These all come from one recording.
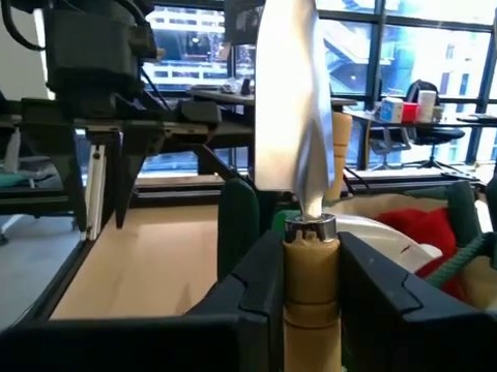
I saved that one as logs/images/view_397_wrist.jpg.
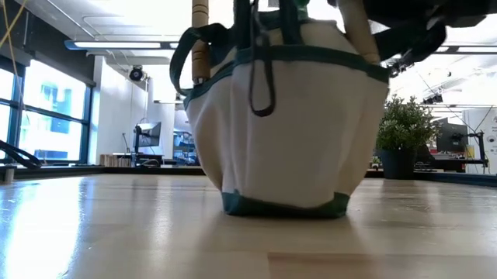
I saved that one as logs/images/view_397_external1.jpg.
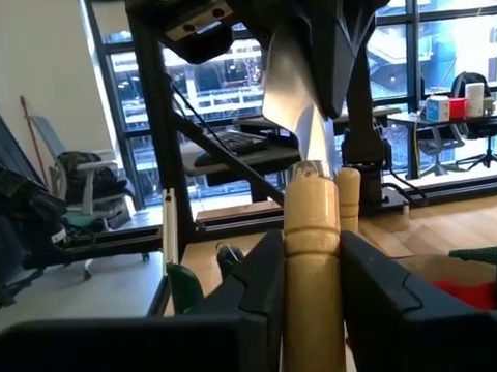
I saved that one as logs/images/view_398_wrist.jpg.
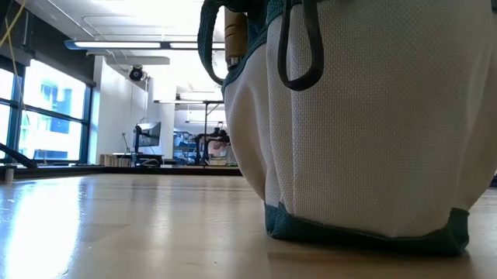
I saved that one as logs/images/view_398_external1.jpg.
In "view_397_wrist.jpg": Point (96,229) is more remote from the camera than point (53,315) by 161 millimeters.
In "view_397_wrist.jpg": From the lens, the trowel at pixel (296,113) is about 100 millimeters away.
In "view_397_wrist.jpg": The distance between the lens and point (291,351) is 91 millimeters.
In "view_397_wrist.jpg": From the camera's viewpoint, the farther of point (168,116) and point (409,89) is point (409,89).
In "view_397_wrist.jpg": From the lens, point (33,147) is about 247 millimeters away.
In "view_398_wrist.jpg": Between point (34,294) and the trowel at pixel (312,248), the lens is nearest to the trowel at pixel (312,248).
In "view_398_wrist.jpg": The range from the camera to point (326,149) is 122 millimeters.
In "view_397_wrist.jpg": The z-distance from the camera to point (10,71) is 2903 millimeters.
